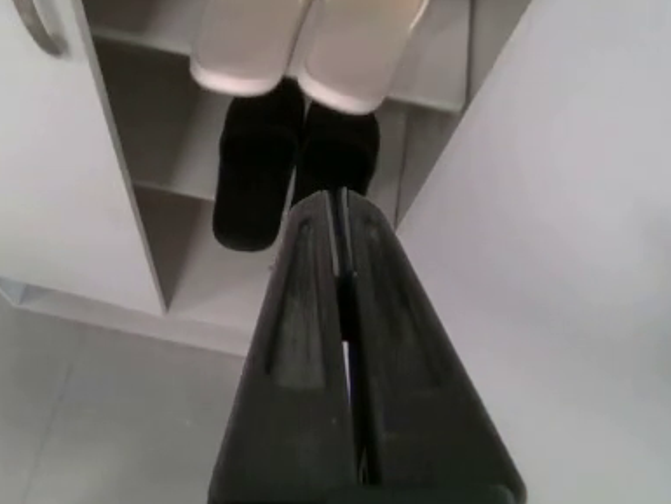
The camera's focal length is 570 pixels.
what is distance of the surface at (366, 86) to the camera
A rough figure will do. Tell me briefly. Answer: Along the camera's viewing axis, the surface at (366, 86) is 46 cm out.
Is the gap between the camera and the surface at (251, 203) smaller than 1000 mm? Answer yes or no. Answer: Yes
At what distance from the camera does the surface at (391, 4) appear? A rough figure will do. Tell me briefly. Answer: Along the camera's viewing axis, the surface at (391, 4) is 48 cm out.
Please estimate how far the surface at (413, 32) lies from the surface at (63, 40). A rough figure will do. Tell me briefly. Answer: Measured point to point, the surface at (413, 32) and the surface at (63, 40) are 28 cm apart.
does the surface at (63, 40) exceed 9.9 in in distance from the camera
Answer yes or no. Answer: Yes
